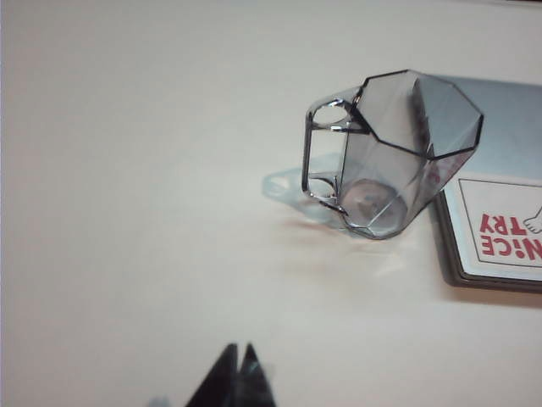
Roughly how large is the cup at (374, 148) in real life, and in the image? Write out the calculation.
Actual span ≈ 12.4 cm
Edges: (324, 204), (438, 78)
Apparent span = √((438 - 324)² + (204 - 78)²) = 170 px
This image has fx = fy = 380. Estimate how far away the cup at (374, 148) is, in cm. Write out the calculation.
Distance = focal length · actual span / apparent span = 380 · 12.4 / 170 = 27.7 cm
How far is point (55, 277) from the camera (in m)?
0.268
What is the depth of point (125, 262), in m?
0.278
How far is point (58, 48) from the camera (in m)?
0.413
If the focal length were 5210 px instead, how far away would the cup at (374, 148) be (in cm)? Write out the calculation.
Distance = focal length · actual span / apparent span = 5210 · 12.4 / 170 = 380.0 cm
